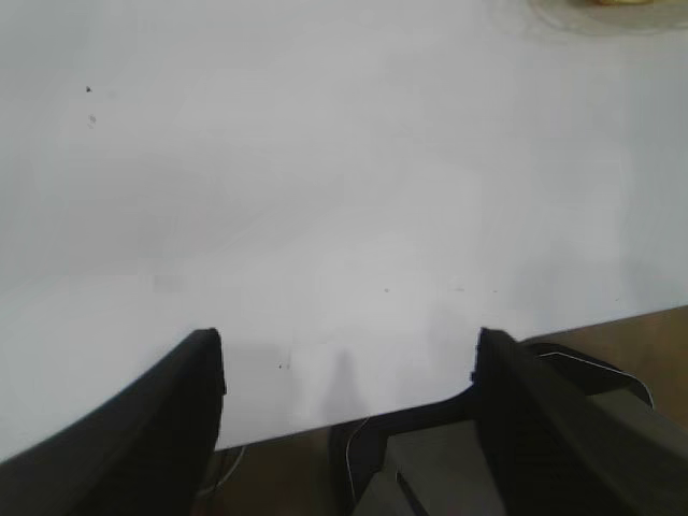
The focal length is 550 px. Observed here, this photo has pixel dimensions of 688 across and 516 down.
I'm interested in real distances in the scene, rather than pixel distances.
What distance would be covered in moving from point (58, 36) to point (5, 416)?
0.213 m

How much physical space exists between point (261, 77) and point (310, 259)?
4.46 inches

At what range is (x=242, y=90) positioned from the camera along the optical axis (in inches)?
12.90

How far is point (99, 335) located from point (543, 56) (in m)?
0.305

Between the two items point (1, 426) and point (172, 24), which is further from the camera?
point (172, 24)

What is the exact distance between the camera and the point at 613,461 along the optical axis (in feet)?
0.240

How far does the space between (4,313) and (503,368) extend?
0.283 meters

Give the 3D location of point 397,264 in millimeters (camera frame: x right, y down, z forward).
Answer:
(26, 12, 312)

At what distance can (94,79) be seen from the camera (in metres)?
0.323

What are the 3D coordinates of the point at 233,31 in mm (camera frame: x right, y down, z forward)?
(-70, -127, 335)

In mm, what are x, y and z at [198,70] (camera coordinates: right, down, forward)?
(-90, -102, 328)

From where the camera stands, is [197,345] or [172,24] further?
[172,24]

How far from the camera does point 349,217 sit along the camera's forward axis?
316 mm

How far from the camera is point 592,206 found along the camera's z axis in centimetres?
32.8

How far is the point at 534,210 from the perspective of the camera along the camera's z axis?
12.78 inches

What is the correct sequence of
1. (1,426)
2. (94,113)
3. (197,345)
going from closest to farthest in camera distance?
(197,345) < (1,426) < (94,113)

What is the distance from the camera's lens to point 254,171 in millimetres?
318

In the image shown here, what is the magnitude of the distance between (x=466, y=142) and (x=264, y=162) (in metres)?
0.119

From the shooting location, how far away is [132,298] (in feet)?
0.982

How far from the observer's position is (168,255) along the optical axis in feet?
1.001

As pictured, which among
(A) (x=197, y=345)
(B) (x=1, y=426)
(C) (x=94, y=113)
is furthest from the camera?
(C) (x=94, y=113)
